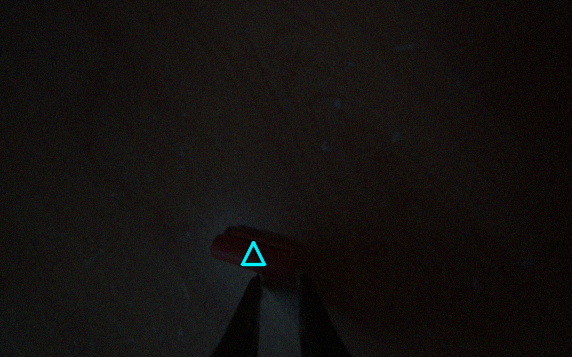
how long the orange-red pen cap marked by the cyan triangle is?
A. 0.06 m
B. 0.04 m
B. 0.04 m
